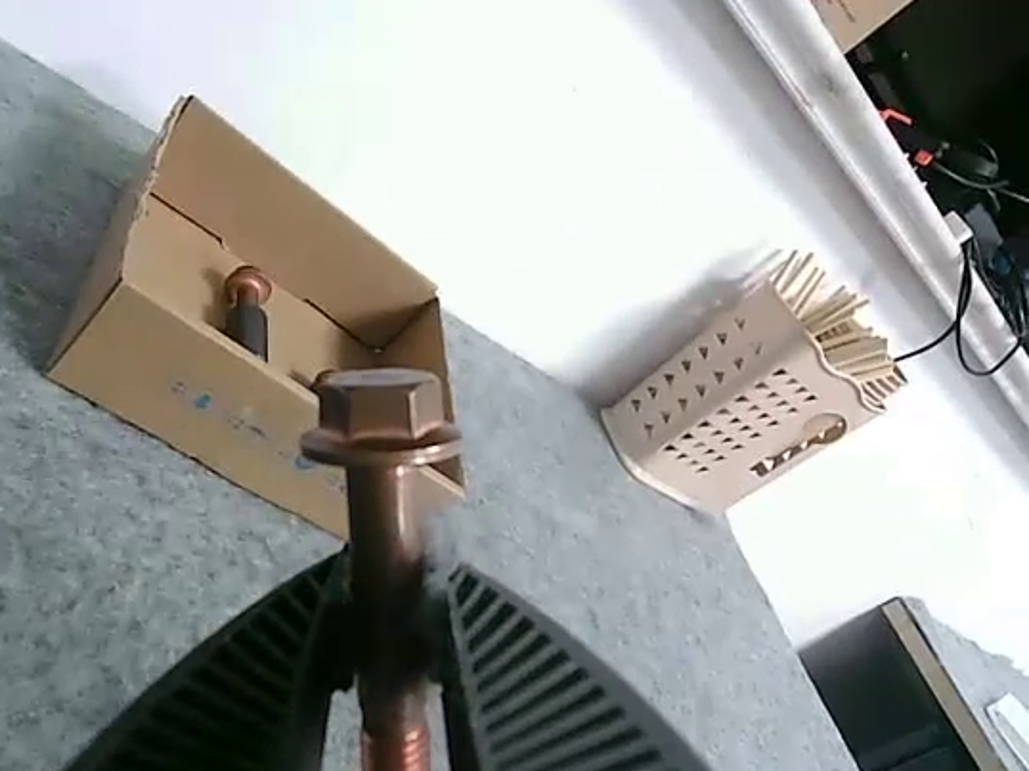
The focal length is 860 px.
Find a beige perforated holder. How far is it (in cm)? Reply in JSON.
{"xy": [750, 398], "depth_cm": 60.5}
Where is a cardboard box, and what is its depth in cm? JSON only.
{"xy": [215, 207], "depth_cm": 39.7}
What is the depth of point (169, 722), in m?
0.096
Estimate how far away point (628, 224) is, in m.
0.554
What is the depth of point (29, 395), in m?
0.273
